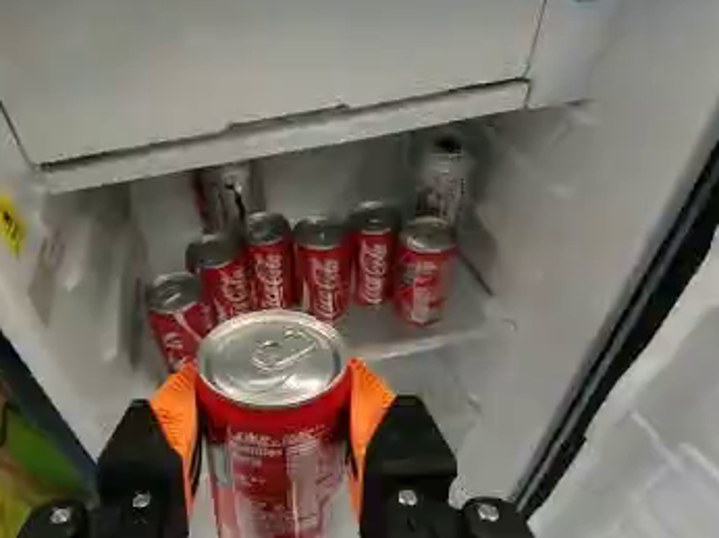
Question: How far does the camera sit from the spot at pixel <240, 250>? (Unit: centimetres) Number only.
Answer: 47.0

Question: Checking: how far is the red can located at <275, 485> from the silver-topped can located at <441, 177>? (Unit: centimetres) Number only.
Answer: 40.1

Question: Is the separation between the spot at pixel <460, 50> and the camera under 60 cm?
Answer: yes

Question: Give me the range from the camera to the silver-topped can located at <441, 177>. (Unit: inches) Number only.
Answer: 20.4

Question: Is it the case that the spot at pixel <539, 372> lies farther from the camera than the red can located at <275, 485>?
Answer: yes

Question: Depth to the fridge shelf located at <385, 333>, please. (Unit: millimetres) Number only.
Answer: 527

